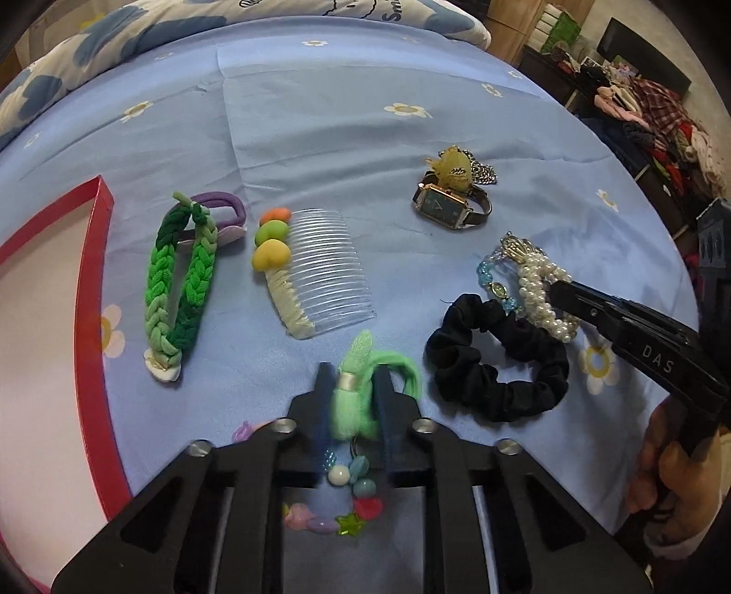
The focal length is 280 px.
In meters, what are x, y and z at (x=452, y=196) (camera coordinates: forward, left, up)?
(0.173, -0.067, 0.071)

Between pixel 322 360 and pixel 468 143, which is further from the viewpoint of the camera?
pixel 468 143

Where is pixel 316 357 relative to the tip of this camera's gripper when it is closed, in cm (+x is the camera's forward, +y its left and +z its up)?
(0.0, 1.7, 0.8)

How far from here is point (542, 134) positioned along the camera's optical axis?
0.33 metres

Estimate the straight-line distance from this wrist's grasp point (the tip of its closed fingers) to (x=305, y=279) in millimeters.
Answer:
54

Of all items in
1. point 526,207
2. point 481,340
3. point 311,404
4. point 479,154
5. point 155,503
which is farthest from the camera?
point 479,154

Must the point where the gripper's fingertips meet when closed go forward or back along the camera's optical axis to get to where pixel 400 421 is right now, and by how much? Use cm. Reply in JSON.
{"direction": "back", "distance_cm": 4.6}

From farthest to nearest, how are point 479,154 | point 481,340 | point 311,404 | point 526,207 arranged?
point 479,154, point 526,207, point 481,340, point 311,404

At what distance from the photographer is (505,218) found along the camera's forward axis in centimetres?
20.1

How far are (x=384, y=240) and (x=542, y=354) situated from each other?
0.379 feet

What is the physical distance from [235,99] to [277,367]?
0.28 metres

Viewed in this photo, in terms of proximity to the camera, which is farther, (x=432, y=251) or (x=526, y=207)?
(x=526, y=207)

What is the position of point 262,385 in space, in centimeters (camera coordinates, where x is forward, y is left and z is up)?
(12.1, 4.1, -3.9)

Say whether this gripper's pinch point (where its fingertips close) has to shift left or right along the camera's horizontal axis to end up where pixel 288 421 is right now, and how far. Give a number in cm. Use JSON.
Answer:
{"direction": "left", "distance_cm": 1.9}

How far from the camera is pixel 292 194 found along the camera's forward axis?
17.6 centimetres

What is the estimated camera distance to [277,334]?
0.13 meters

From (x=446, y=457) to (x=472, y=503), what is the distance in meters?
0.02

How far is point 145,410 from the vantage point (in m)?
0.10

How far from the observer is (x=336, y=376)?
0.385 ft

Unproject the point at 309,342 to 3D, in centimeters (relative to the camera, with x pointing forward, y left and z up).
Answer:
(13.4, 2.1, -2.0)

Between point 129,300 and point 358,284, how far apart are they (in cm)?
13.6

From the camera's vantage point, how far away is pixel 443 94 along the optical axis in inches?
12.03

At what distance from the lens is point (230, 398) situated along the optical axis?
0.379 ft

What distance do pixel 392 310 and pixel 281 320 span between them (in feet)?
0.19

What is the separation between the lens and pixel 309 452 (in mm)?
72

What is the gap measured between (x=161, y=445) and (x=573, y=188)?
45.9 centimetres
